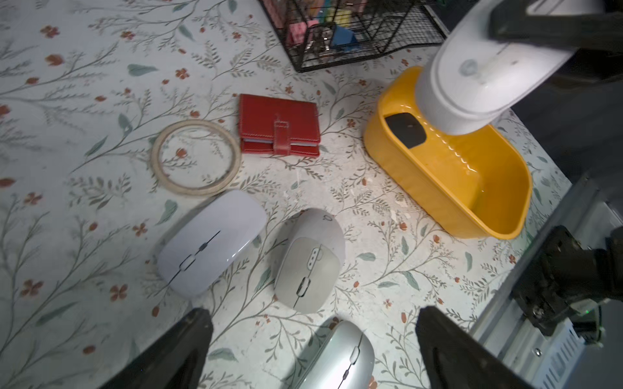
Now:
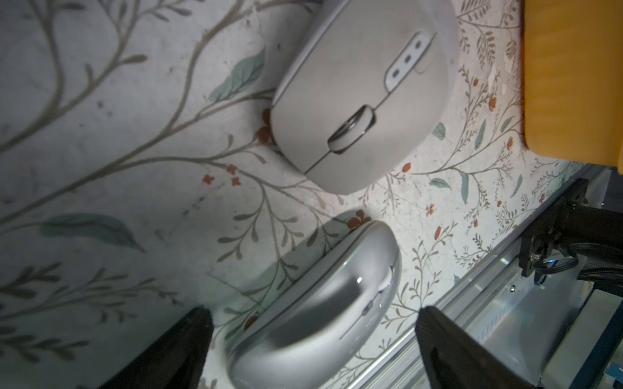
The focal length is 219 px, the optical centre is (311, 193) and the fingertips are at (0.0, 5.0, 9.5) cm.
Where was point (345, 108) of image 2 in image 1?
[297, 280]
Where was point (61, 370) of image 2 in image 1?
out of view
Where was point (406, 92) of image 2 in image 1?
[317, 267]
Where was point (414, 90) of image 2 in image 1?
[321, 264]
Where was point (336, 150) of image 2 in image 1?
[300, 295]
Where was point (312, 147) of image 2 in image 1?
[292, 297]
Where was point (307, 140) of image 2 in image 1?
[289, 294]
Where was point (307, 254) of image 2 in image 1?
[310, 351]
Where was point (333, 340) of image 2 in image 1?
out of view
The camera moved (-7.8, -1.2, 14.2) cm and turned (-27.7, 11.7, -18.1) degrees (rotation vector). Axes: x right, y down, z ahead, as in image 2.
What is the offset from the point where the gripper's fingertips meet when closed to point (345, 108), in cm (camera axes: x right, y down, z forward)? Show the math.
Match in image 1: (297, 280)
Lens distortion: small
Corrected for the turn = (297, 280) rotated by (27.7, -11.7, 18.1) degrees = (243, 157)
Disparity in x = 243 - 345 = -102 px
Pixels from centre = 243 - 311 = -68 px
Depth = (focal length * move right - pixels from centre * move ahead) / disparity = (219 * (-7.8) - (-68) * 14.2) / (-102) = (-1708.2 - (-965.6)) / (-102) = -742.6 / (-102) = 7.3 cm
Right of the camera = (x - centre x) * depth / focal length = (345 - 311) * 7.3 / 219 = 1.1 cm
Down from the camera = (y - centre y) * depth / focal length = (108 - 193) * 7.3 / 219 = -2.8 cm
Offset = (right, down, depth) - fingertips = (1.1, -2.8, 7.3) - (0.0, 5.0, 9.5) = (1.1, -7.8, -2.2) cm
Would the fingertips close on that exact spot? no
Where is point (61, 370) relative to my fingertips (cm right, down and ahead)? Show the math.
Match in image 1: out of view, so can't triangulate
Depth by eye: about 7.5 cm
Right of the camera: about -8.6 cm
Down from the camera: about 5.7 cm
Offset = (right, down, depth) - fingertips = (-8.6, 5.7, 7.5) - (0.0, 5.0, 9.5) = (-8.6, 0.7, -2.0) cm
Would the fingertips close on that exact spot? no
